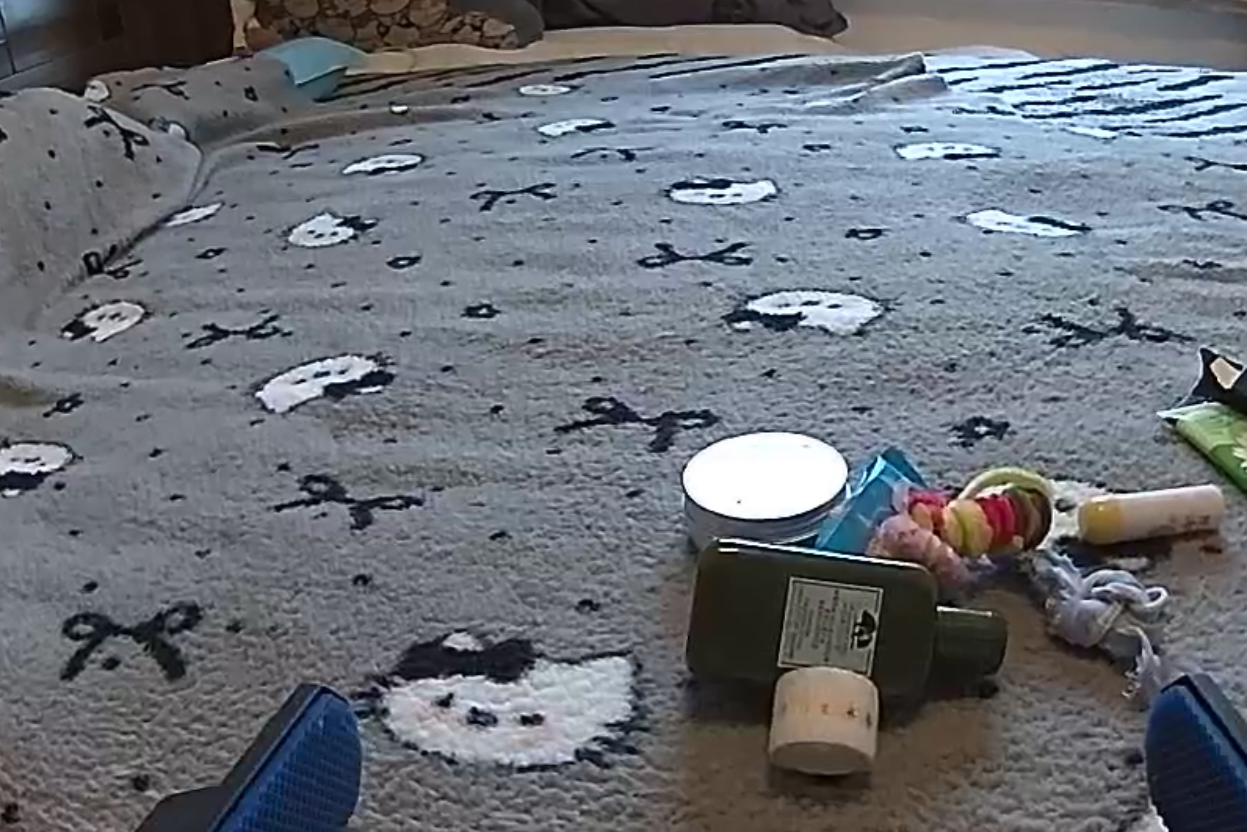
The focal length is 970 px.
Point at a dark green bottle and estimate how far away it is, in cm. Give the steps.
Position in the image: (838, 632)
Opposite edges: (692, 607), (1006, 641)
Span in pixels = √((1006 - 692)² + (641 - 607)²) = 316 px
Actual span ≈ 10.7 cm
Distance from the camera = focal length · actual span / span in pixels = 970 · 10.7 / 316 = 32.8 cm
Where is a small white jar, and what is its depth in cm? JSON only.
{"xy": [826, 721], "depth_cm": 28.2}
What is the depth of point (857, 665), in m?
0.31
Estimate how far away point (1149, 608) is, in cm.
32.5
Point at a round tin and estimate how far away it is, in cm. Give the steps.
Position in the image: (768, 486)
Opposite edges: (682, 498), (848, 478)
Span in pixels = √((848 - 682)² + (498 - 478)²) = 167 px
Actual span ≈ 6.8 cm
Distance from the camera = focal length · actual span / span in pixels = 970 · 6.8 / 167 = 39.5 cm
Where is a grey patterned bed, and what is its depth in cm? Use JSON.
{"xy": [447, 287], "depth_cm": 67.4}
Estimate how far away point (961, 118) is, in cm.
101.4
